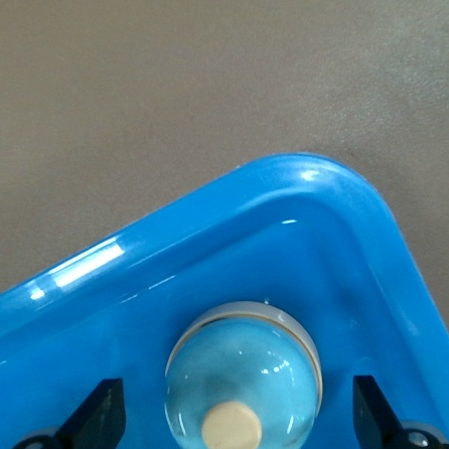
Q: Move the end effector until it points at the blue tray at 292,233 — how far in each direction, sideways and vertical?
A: right: 23 millimeters, then up: 63 millimeters
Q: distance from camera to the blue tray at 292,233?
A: 161 millimeters
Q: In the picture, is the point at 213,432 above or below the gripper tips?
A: below
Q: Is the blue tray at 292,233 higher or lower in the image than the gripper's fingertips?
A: higher
